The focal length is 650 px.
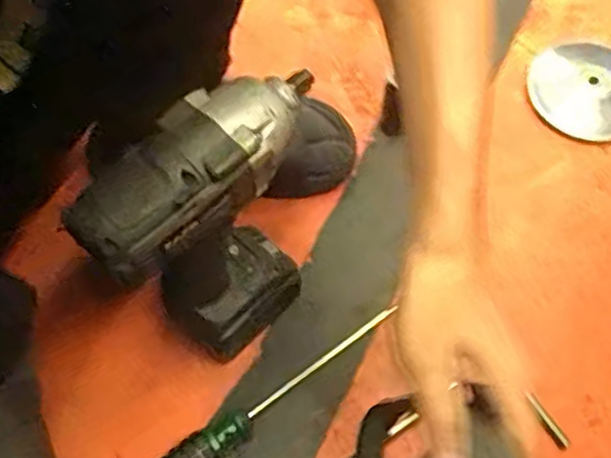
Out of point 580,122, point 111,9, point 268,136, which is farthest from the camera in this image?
point 580,122

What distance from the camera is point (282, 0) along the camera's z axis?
31.07 inches

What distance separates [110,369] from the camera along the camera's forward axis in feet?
1.942

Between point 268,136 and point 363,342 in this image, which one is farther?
point 363,342

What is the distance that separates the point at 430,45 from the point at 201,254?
0.889 feet

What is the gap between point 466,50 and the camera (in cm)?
35.0

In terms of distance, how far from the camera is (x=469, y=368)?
0.327m

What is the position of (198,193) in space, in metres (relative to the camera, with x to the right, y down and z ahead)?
(-0.063, -0.020, 0.390)

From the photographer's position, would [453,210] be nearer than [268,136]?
Yes

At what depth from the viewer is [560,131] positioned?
2.330 feet

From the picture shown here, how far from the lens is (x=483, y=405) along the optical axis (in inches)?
13.29

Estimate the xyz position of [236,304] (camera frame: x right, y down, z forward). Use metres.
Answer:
(-0.057, 0.063, 0.535)

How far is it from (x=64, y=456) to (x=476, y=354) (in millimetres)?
385

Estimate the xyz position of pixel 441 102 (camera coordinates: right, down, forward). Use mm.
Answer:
(73, -67, 348)

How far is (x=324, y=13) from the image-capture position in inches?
31.22

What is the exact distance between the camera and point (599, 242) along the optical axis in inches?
26.04

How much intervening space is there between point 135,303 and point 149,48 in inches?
10.46

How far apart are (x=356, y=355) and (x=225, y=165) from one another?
276 millimetres

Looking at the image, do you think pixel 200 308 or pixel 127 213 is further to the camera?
pixel 200 308

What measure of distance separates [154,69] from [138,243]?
0.152 metres

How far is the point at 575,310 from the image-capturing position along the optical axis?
625 millimetres

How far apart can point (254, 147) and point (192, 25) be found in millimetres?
123

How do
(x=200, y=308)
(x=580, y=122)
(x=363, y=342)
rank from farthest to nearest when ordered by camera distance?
(x=580, y=122) → (x=363, y=342) → (x=200, y=308)
